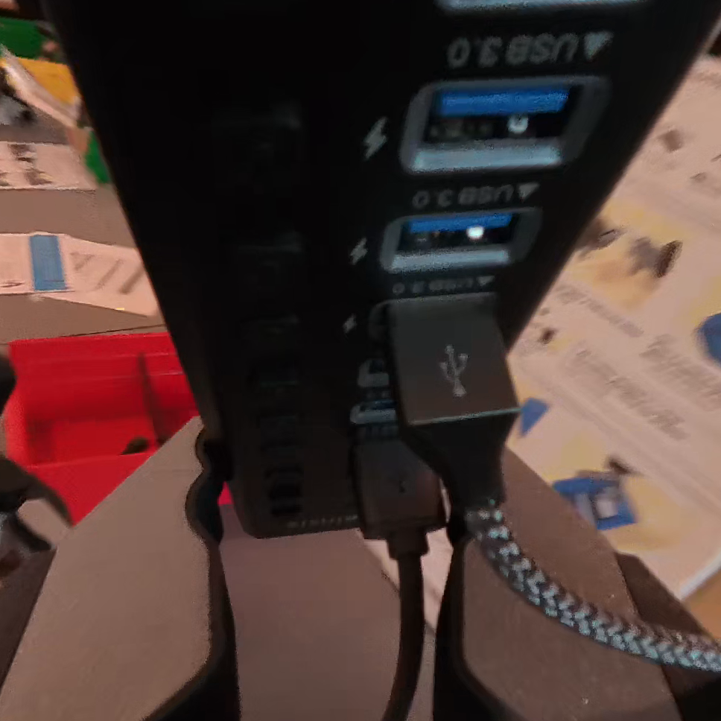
Q1. Pick the nearer of the spot at x=53, y=570 and the black hub located at x=319, y=70.
A: the black hub located at x=319, y=70
B: the spot at x=53, y=570
A1. A

Q2. between the spot at x=614, y=477 and the spot at x=10, y=58 which is further from camera
A: the spot at x=614, y=477
B: the spot at x=10, y=58
A2. B

Q3. Along the viewing direction, how far away is the spot at x=340, y=141?
A: 0.43 metres
B: 0.12 metres
C: 0.07 metres
D: 0.23 metres
A3. C

Q4. In this image, is the spot at x=311, y=662 over 1 metre away from the camera?
A: No
B: Yes
A4. A

Q5. how far between the black hub located at x=319, y=70 and the spot at x=53, y=570
A: 0.07 metres
B: 0.05 metres
A5. A

Q6. How far away from the viewer does the spot at x=617, y=219 sit?
A: 0.51 metres
B: 0.92 metres
A6. A

Q7. Along the viewing direction, how far away is the spot at x=328, y=677?
A: 0.49 metres
B: 0.23 metres
C: 1.04 metres
D: 2.19 metres
A7. A

Q8. For the log: distance between the spot at x=311, y=662 and the spot at x=340, y=141?
A: 0.25 metres
B: 0.53 metres
A8. B

